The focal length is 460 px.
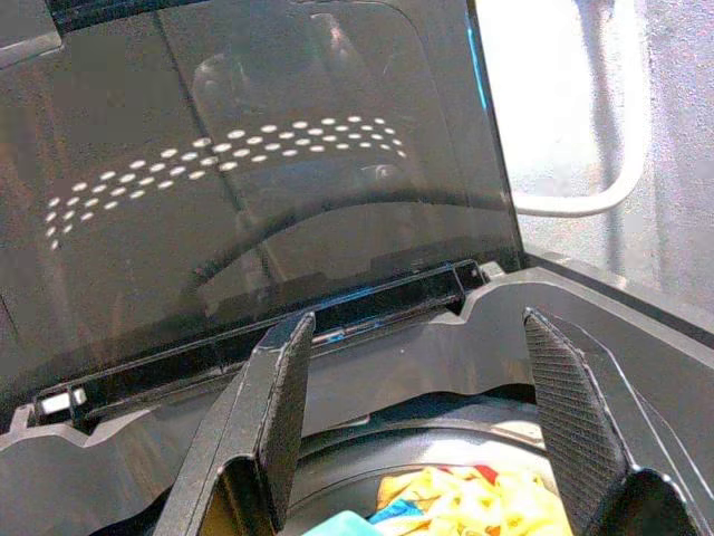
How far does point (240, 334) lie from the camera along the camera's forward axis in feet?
1.170

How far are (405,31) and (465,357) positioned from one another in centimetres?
25.9

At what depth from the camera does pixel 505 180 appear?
380mm

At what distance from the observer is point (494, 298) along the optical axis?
362 mm

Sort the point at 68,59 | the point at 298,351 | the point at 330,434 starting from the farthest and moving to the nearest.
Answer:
the point at 330,434 > the point at 68,59 > the point at 298,351

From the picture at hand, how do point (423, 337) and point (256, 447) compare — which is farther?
point (423, 337)

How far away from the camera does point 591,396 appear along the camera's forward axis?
3.06 inches

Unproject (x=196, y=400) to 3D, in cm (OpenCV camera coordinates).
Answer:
(-12.6, 10.2, 35.2)

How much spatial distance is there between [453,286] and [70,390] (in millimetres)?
305

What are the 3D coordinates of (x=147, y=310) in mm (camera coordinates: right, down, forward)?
(-167, 34, 358)

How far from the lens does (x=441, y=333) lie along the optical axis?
1.217 ft

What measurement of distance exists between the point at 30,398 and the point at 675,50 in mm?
802

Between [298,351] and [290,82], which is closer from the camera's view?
[298,351]

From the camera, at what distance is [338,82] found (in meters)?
0.340

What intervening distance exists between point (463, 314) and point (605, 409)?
0.300 meters

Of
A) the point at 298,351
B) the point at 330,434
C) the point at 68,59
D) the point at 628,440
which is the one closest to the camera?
the point at 628,440

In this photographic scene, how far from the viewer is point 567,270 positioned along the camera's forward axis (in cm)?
34.3

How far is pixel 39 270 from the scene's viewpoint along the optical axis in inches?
13.02

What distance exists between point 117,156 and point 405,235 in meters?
0.224

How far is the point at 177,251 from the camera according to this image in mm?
351

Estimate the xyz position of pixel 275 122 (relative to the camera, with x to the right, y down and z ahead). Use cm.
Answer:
(-6.3, -10.8, 33.9)

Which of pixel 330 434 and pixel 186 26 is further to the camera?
pixel 330 434

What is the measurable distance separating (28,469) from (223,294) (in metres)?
0.174
